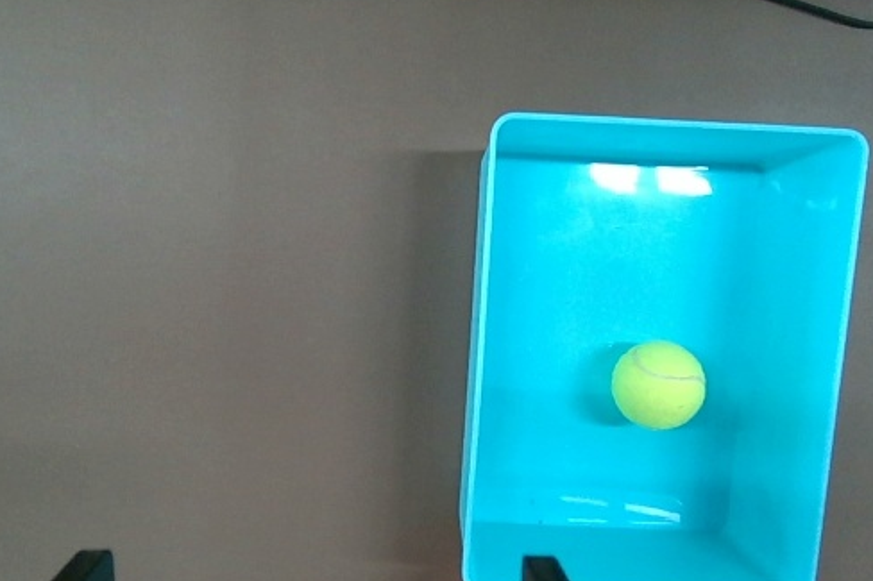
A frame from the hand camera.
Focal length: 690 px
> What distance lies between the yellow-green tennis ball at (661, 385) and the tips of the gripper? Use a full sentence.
The yellow-green tennis ball at (661, 385) lies roughly 398 millimetres from the fingertips.
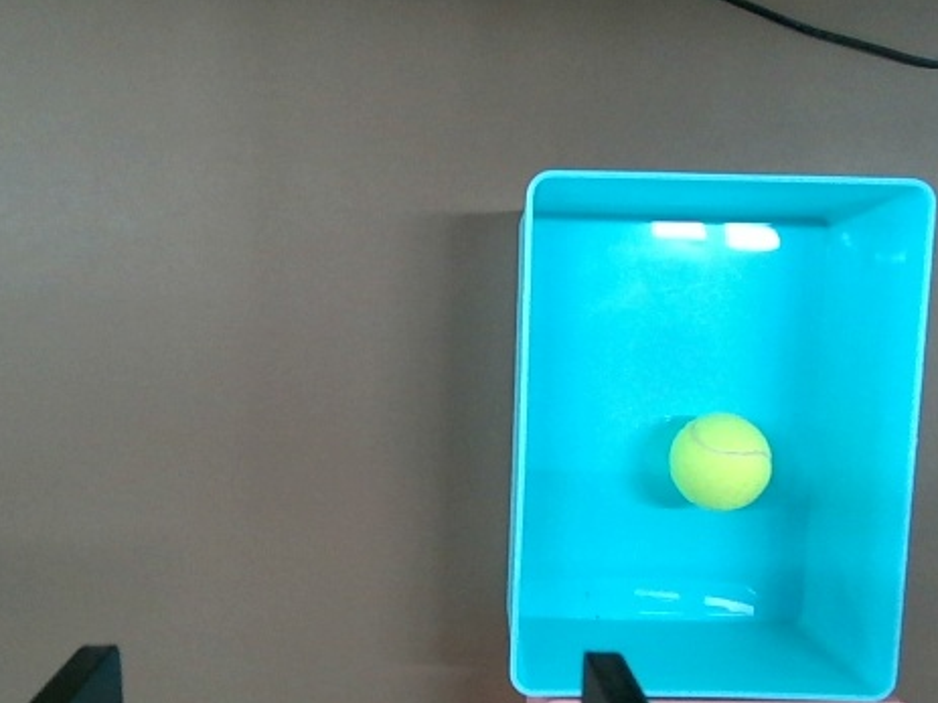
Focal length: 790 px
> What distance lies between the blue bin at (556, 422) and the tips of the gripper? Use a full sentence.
The blue bin at (556, 422) lies roughly 426 millimetres from the fingertips.
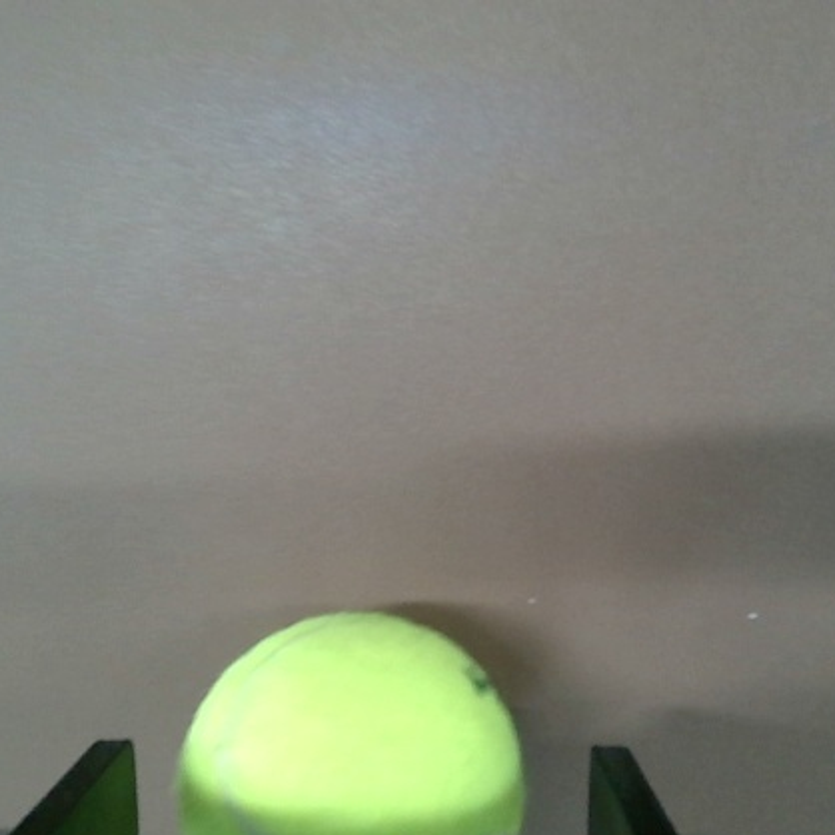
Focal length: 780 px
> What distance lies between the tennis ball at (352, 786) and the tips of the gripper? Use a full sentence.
The tennis ball at (352, 786) lies roughly 33 millimetres from the fingertips.
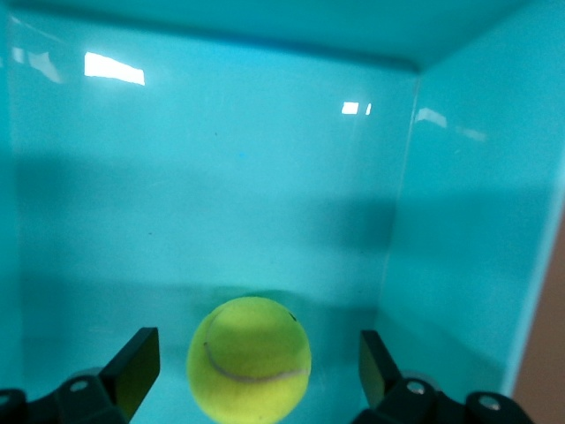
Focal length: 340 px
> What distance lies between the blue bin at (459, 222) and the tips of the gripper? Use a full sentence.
The blue bin at (459, 222) lies roughly 108 millimetres from the fingertips.
